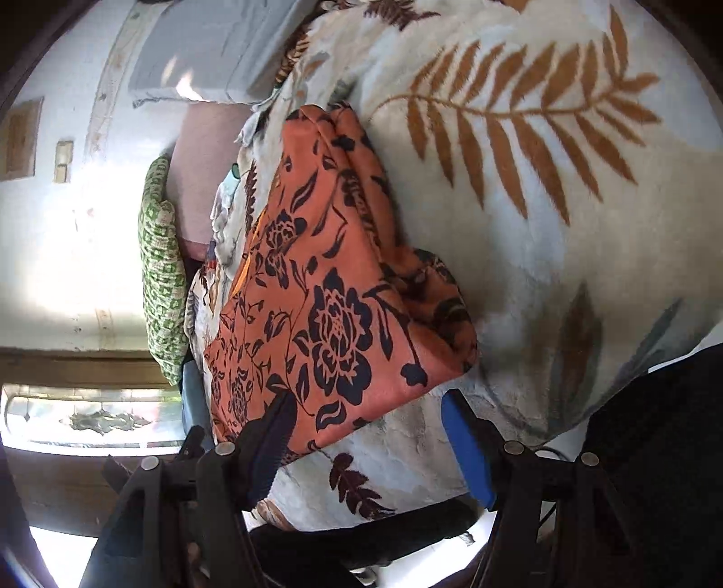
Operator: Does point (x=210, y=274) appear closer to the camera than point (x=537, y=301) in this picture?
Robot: No
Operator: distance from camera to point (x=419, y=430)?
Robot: 14.7 cm
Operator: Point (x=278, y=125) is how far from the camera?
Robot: 36.4 cm
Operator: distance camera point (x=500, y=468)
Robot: 6.8 cm
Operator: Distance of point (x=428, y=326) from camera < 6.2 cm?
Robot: No
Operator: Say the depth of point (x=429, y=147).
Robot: 12.9 cm
